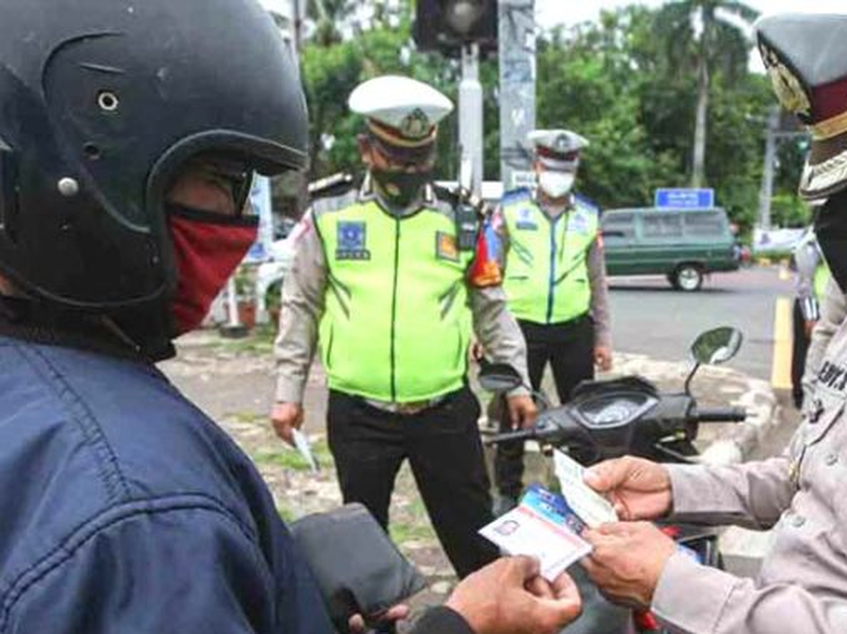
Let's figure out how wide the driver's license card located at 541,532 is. 0.09 m
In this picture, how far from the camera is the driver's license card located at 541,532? 1.37 m
